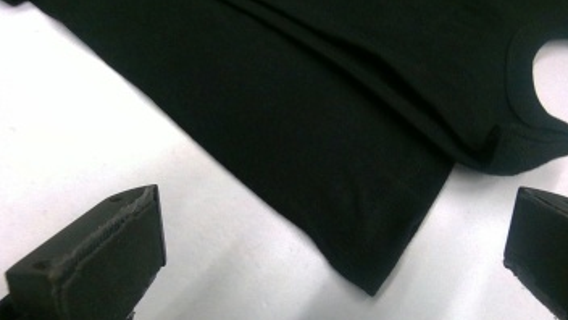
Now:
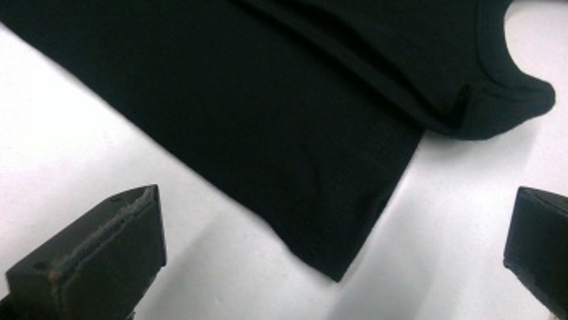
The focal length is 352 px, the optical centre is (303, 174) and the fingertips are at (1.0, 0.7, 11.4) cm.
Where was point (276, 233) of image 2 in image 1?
[319, 248]
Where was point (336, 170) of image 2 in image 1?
[373, 195]
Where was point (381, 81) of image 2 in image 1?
[417, 117]
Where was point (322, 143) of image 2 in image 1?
[362, 169]
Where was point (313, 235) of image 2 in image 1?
[352, 252]
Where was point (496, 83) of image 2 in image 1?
[524, 123]
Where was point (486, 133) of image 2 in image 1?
[512, 170]
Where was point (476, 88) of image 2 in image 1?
[506, 128]
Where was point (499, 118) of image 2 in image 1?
[525, 157]
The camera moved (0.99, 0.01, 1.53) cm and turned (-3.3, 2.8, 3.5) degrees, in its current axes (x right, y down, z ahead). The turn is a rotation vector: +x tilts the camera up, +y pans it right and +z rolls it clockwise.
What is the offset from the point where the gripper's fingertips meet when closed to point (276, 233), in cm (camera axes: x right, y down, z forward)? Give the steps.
Same point in image 1: (319, 248)
Lens distortion: small
With the camera's turn undone = (319, 248) rotated by (3.3, -2.8, -3.5) degrees = (306, 226)
Disparity in x = 306 - 276 = 30 px
Pixels from centre = 306 - 303 = 3 px
Depth = (focal length * move right - pixels from centre * move ahead) / disparity = (352 * 0.99 - 3 * 1.53) / 30 = (348.48 - 4.59) / 30 = 343.89 / 30 = 11.5 cm
Right of the camera = (x - centre x) * depth / focal length = (276 - 303) * 11.5 / 352 = -0.9 cm
Down from the camera = (y - centre y) * depth / focal length = (233 - 174) * 11.5 / 352 = 1.9 cm
Offset = (right, down, depth) - fingertips = (-0.9, 1.9, 11.5) - (1.0, 0.7, 11.4) = (-1.9, 1.2, 0.1) cm
If I closed now, would that point be between the fingertips? maybe
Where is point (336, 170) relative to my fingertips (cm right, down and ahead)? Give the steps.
Same point in image 1: (373, 195)
Lens distortion: small
With the camera's turn undone = (373, 195) rotated by (3.3, -2.8, -3.5) degrees = (356, 171)
Disparity in x = 356 - 336 = 20 px
Pixels from centre = 356 - 303 = 53 px
Depth = (focal length * move right - pixels from centre * move ahead) / disparity = (352 * 0.99 - 53 * 1.53) / 20 = (348.48 - 81.09) / 20 = 267.39 / 20 = 13.4 cm
Right of the camera = (x - centre x) * depth / focal length = (336 - 303) * 13.4 / 352 = 1.3 cm
Down from the camera = (y - centre y) * depth / focal length = (170 - 174) * 13.4 / 352 = -0.2 cm
Offset = (right, down, depth) - fingertips = (1.3, -0.2, 13.4) - (1.0, 0.7, 11.4) = (0.3, -0.9, 2.0) cm
If I closed now, would that point be between the fingertips? no
